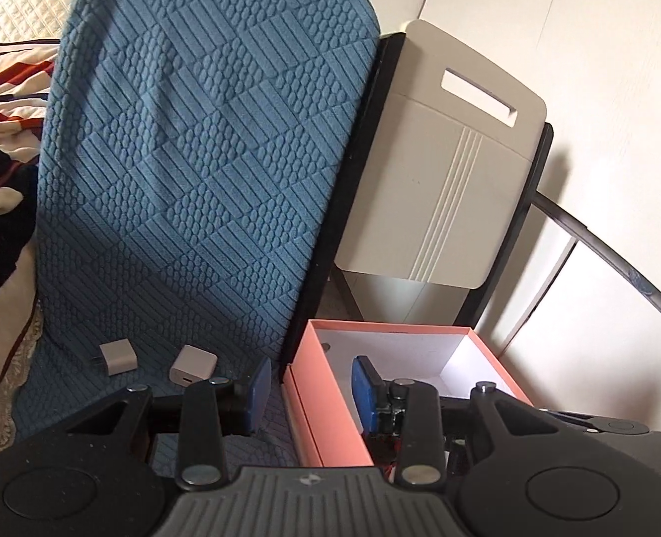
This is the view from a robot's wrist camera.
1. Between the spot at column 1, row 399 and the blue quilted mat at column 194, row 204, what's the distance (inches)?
That's roughly 12.9 inches.
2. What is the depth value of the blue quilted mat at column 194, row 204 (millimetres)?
411 millimetres or so.
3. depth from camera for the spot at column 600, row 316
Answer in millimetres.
It's about 502 millimetres away.
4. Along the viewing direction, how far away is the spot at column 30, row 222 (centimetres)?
I'd say 38.1 centimetres.
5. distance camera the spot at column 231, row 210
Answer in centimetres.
Looks like 42.6 centimetres.
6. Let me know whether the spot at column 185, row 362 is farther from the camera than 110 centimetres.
no
